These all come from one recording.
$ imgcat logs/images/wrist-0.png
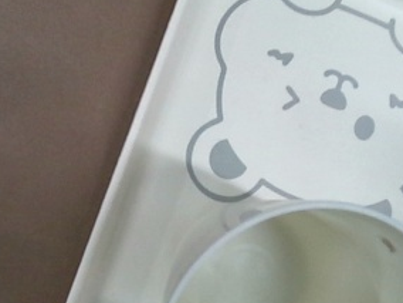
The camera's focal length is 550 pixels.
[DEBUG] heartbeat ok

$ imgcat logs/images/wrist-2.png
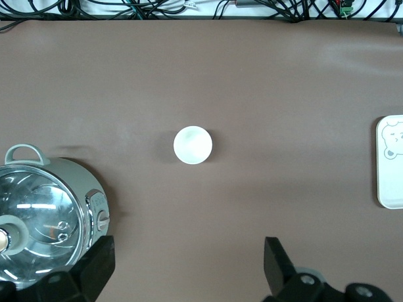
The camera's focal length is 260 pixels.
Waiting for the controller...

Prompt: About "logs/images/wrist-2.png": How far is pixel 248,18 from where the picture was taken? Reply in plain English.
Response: About 0.596 m.

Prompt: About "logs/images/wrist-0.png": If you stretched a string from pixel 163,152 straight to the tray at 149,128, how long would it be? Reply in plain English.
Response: Around 0.010 m, point to point.

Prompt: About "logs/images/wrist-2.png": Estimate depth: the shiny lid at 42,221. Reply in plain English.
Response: I'd say 0.524 m.

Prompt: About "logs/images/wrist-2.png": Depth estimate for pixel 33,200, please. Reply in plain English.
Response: Roughly 0.526 m.

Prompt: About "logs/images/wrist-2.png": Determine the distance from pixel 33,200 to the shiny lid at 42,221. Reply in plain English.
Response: Straight line: 0.046 m.

